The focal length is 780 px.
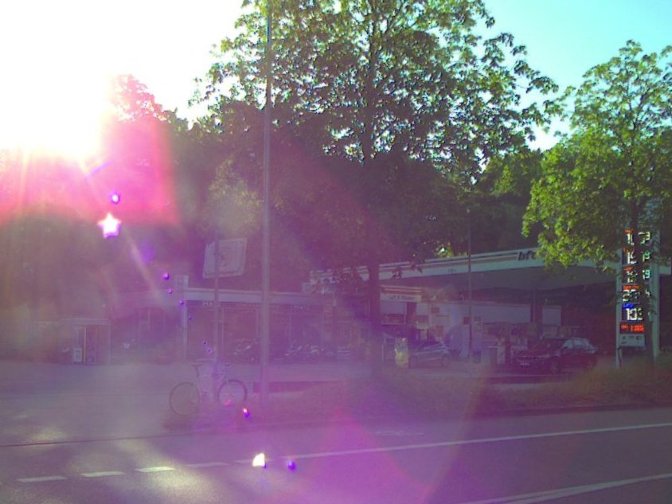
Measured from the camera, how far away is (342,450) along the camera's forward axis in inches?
402

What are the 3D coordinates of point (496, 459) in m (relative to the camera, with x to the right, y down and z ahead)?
(1.90, 2.42, 9.81)

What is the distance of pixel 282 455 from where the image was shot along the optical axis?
948cm

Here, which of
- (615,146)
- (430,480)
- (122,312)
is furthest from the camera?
(122,312)

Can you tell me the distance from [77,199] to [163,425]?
53117mm

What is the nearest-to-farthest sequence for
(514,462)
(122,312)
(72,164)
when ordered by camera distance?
(514,462) → (122,312) → (72,164)

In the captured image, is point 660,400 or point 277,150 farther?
point 660,400

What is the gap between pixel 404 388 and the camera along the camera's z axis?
16212 mm

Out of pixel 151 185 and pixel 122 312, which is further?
pixel 151 185

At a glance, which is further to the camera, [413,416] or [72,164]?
[72,164]

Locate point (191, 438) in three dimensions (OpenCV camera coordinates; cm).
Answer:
(-211, 261, 1116)

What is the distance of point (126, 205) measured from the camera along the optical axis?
58.5m

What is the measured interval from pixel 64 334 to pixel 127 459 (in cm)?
3104

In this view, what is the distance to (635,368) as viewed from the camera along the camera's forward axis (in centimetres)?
2270

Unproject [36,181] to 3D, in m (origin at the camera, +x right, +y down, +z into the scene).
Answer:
(-21.18, -4.95, 53.52)

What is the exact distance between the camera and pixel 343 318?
63760 millimetres

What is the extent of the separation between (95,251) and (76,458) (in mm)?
51442

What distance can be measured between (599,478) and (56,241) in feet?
165

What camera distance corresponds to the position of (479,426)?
13.6 metres

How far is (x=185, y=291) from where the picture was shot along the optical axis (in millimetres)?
44774

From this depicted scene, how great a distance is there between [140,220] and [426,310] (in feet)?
71.6

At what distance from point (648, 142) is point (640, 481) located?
1422 centimetres

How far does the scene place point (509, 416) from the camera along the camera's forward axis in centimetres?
1572
